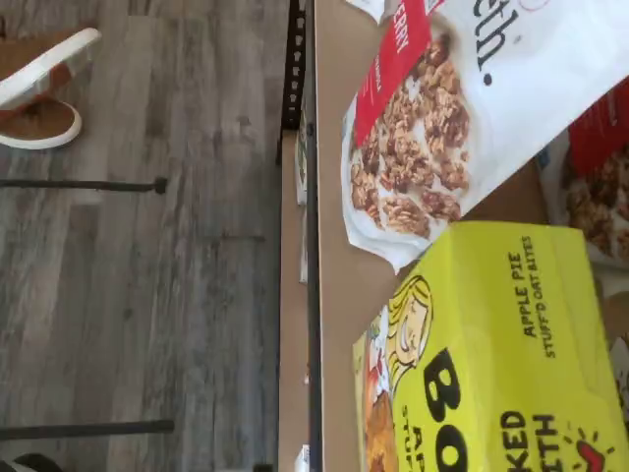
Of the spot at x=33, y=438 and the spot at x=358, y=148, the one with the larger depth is the spot at x=33, y=438.
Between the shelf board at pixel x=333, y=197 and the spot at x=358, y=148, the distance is 2 inches.
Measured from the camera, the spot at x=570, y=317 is 7 inches away.
